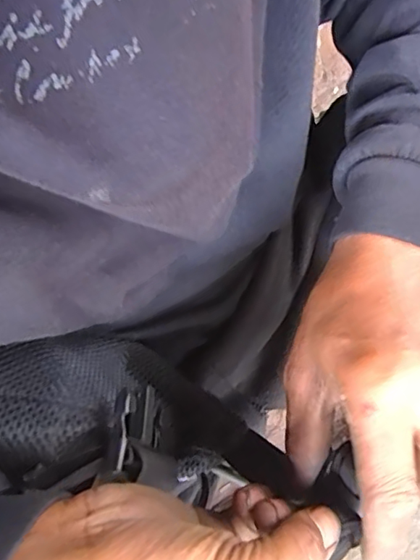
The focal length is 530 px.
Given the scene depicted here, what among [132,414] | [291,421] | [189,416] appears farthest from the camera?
[189,416]

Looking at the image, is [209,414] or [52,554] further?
[209,414]

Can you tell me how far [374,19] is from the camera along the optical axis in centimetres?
29.2

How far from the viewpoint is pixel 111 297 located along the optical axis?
270mm

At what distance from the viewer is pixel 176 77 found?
16.0cm

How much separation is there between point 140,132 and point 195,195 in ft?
0.10

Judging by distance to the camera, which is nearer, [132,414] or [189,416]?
[132,414]

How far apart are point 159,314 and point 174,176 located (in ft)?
0.56

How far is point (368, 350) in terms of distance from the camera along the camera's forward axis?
19.2cm

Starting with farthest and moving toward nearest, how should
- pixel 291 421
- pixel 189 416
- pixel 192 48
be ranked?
pixel 189 416, pixel 291 421, pixel 192 48

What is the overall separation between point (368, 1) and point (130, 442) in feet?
0.86

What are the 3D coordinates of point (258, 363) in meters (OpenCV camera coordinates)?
(0.037, 0.061, 0.380)

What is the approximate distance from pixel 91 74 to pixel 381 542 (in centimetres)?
19.1

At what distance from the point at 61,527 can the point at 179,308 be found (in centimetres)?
17.6

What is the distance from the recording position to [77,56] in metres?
0.17

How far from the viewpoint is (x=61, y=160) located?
16.1 centimetres

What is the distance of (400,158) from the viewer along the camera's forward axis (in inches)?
9.34

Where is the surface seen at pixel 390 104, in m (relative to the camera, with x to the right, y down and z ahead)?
(0.090, -0.086, 0.255)

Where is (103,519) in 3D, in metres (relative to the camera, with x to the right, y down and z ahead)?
(-0.035, 0.082, 0.186)

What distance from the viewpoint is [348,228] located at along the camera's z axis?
241 mm

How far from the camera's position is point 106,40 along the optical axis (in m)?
0.16

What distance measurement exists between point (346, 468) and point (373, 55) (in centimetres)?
20.3

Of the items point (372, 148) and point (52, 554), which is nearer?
point (52, 554)
